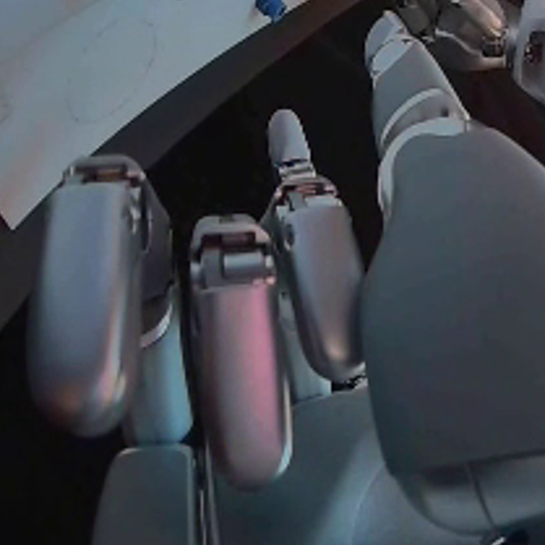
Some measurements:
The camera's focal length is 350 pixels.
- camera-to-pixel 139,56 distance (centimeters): 20.4
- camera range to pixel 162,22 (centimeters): 19.6
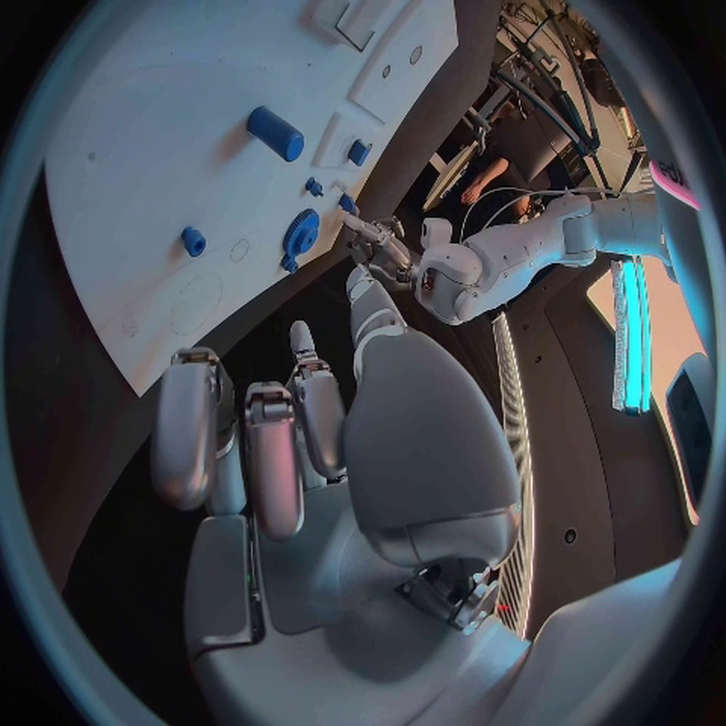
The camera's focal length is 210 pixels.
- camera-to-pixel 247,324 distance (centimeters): 31.5
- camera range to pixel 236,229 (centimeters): 14.2
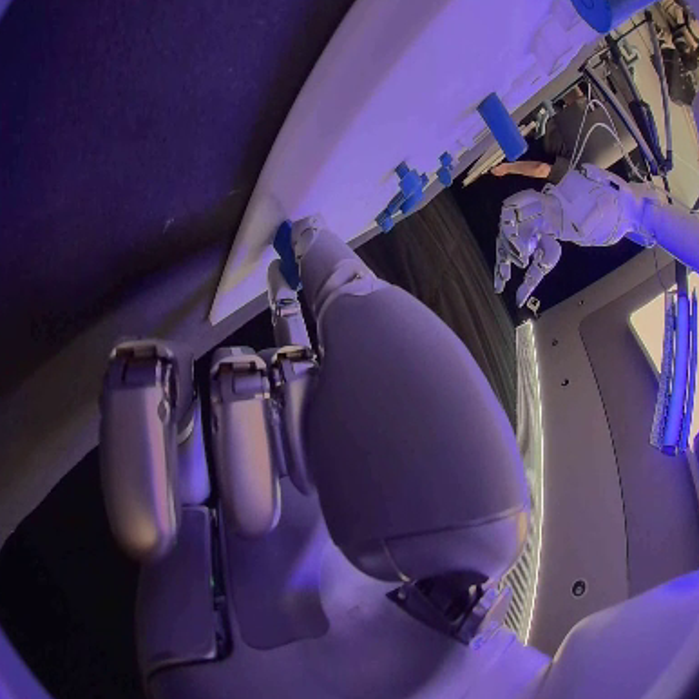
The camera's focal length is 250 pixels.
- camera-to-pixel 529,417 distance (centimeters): 181.7
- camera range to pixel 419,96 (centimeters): 6.7
